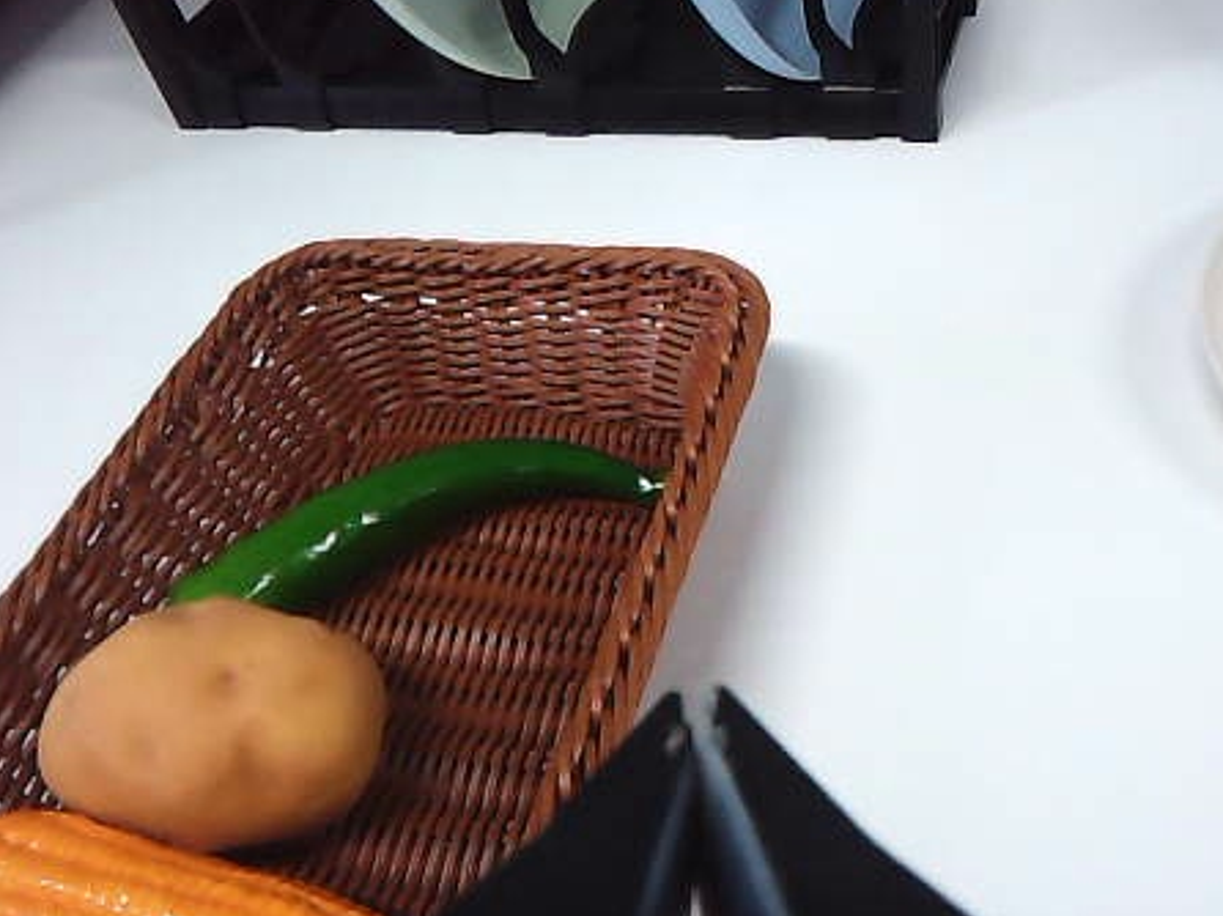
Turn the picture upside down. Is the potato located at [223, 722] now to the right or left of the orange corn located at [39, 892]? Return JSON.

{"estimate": "left"}

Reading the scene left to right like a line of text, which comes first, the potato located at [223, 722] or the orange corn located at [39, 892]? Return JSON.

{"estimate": "the orange corn"}

